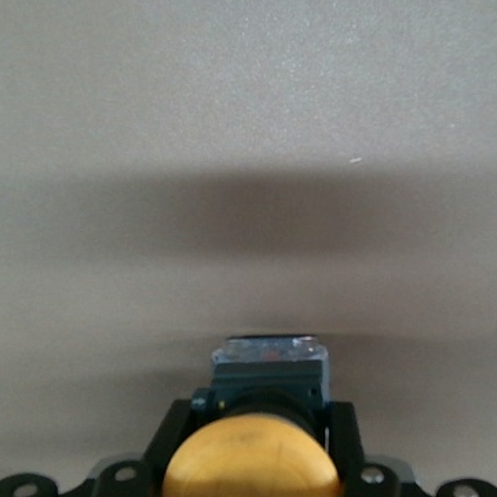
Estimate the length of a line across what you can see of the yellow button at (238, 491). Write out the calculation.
Actual span: about 3.8 cm
Edge pixels: (163, 491), (339, 491)
Span in the image = 339 - 163 = 176 px
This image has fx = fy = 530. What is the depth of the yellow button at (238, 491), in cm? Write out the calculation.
Depth = focal length * actual span / span in the image = 530 * 3.8 / 176 = 11.4 cm
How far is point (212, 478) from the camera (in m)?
0.11
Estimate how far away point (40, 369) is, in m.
0.20
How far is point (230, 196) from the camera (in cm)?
18.2
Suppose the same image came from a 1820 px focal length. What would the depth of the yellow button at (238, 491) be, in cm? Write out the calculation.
Depth = focal length * actual span / span in the image = 1820 * 3.8 / 176 = 39.3 cm
